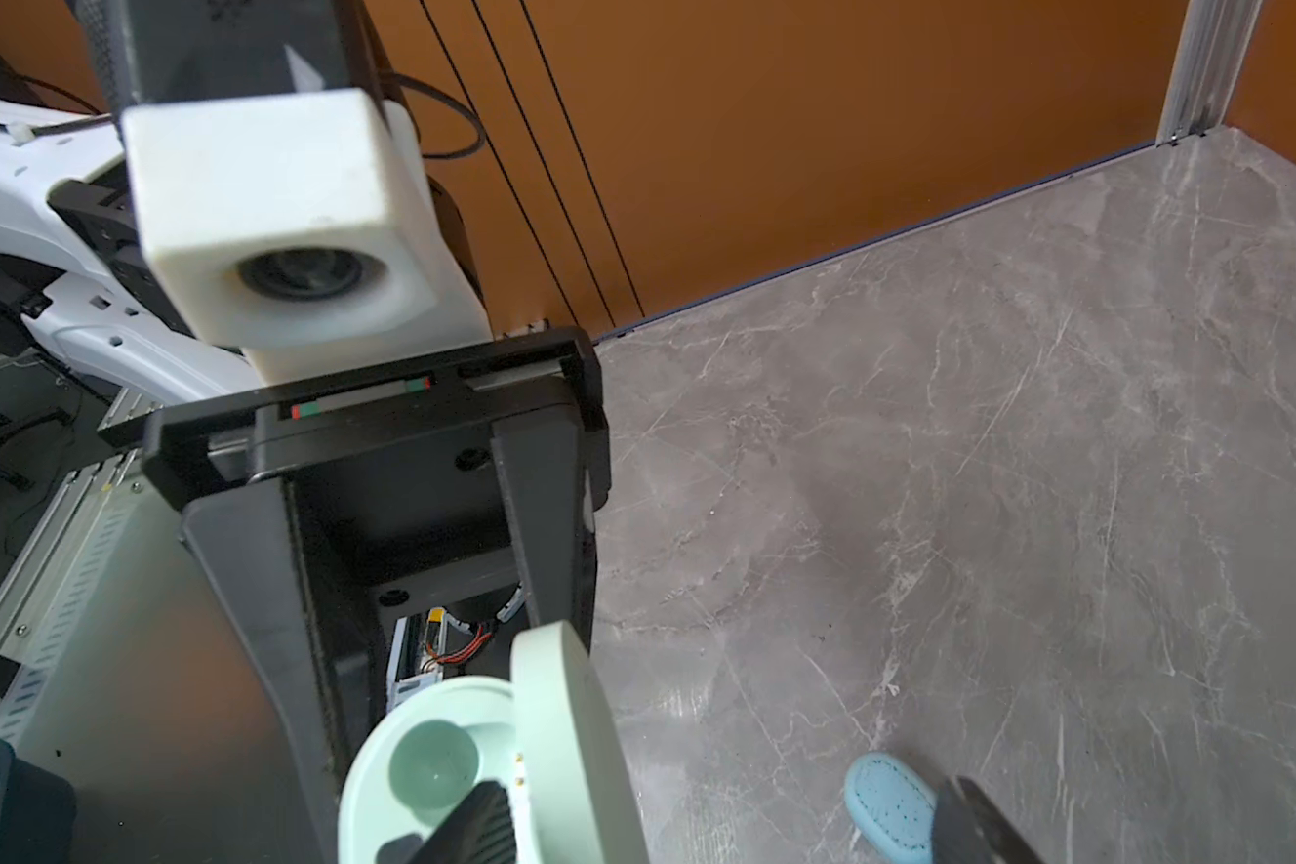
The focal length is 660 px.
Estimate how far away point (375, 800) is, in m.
0.108
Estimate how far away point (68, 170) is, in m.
0.236
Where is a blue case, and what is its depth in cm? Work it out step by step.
Pixel: (889, 799)
Edges: (868, 841), (925, 784)
Apparent size = √((925 - 868)² + (841 - 784)²) = 81 px
True size ≈ 4.0 cm
Depth = focal length × true size / apparent size = 660 × 4.0 / 81 = 32.6 cm
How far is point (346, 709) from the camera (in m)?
0.131
